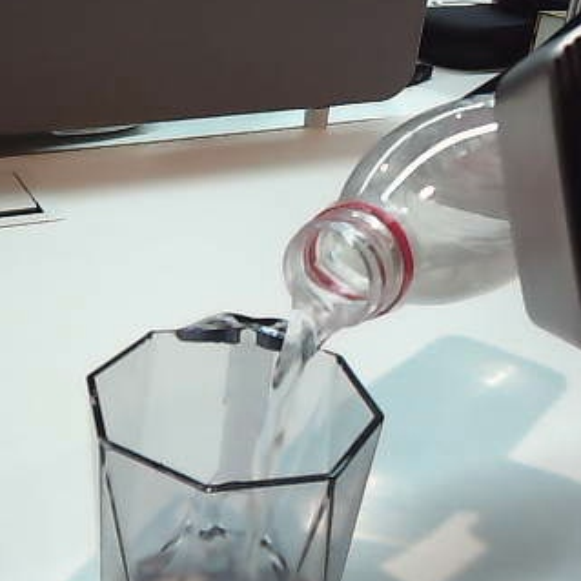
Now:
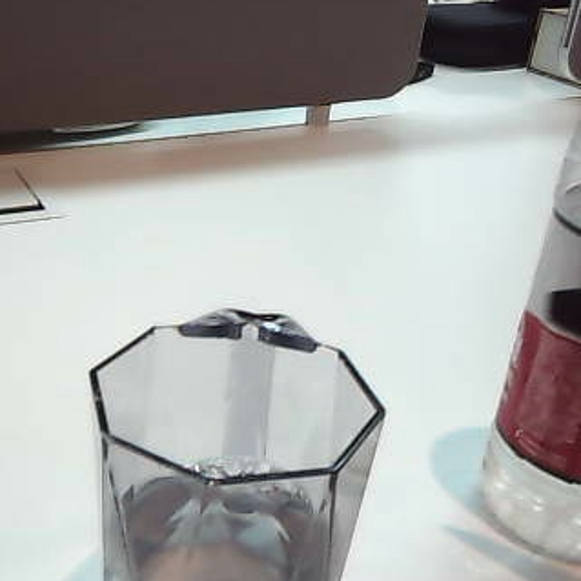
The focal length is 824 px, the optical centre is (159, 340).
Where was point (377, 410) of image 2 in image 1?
[376, 415]
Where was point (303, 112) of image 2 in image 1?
[301, 114]
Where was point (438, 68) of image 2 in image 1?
[436, 70]
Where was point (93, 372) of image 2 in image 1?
[91, 377]
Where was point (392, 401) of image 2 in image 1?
[390, 406]
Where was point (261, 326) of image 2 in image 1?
[259, 331]
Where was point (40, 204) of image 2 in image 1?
[39, 207]
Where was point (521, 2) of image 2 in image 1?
[520, 5]
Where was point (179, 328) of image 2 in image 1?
[177, 333]
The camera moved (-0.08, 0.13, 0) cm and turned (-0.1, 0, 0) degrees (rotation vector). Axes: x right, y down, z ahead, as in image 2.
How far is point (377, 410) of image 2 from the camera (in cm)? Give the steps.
Match in image 1: (376, 415)
Lens distortion: small
Without the rotation = (376, 415) rotated by (0.1, 0, 0) degrees = (376, 414)
Parallax in y = 414 - 410 = 4 px, too small to triangulate
Depth ≈ 22.0 cm
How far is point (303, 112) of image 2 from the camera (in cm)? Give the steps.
Match in image 1: (301, 114)
Lens distortion: small
Without the rotation = (301, 114) rotated by (0.1, 0, 0) degrees = (301, 112)
Parallax in x = 301 - 303 = -2 px, too small to triangulate
Depth ≈ 81.7 cm
